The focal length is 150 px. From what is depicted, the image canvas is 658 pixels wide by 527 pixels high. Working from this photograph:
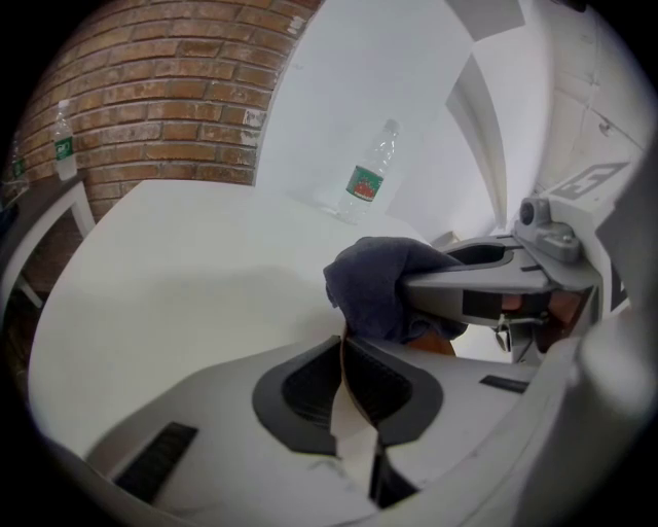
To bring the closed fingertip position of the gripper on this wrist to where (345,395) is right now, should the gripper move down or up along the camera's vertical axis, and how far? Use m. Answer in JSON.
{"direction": "down", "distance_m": 0.073}

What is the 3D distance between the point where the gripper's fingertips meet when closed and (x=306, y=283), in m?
0.080

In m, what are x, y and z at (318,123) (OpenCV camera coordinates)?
(-0.040, -0.275, 0.250)

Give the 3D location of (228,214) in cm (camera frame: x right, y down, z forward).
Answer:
(-16.4, -6.7, 19.8)

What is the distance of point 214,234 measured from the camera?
0.162 meters

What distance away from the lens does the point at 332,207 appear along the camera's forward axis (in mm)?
376

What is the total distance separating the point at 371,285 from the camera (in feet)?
0.334

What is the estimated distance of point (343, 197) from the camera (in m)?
0.310

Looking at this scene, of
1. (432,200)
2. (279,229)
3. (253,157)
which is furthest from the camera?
(432,200)

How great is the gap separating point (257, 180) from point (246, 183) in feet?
0.629

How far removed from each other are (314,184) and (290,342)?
337mm

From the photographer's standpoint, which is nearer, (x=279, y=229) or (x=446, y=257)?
(x=446, y=257)

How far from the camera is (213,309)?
0.107 meters

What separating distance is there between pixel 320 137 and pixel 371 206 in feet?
0.843

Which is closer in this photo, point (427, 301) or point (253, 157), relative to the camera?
point (427, 301)

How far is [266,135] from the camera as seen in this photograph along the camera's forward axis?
23.2 cm

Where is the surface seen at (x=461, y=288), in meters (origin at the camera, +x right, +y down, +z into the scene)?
(0.071, 0.017, 0.074)

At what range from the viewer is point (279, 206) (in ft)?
0.897

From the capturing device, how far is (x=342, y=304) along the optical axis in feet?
0.333

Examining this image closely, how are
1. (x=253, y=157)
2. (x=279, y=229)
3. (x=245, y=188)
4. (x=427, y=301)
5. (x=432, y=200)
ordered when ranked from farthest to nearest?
1. (x=432, y=200)
2. (x=253, y=157)
3. (x=245, y=188)
4. (x=279, y=229)
5. (x=427, y=301)

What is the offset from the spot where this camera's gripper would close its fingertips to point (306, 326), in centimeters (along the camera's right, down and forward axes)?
(-3.7, 1.0, 2.6)

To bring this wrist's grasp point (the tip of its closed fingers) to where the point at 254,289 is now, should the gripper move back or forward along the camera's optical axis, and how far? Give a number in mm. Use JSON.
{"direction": "forward", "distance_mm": 29}

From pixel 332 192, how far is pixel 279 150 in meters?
0.165

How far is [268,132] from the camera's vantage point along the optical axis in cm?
23.0

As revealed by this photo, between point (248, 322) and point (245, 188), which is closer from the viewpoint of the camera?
point (248, 322)

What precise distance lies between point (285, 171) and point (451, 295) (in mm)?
355

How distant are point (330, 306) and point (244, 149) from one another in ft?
1.597
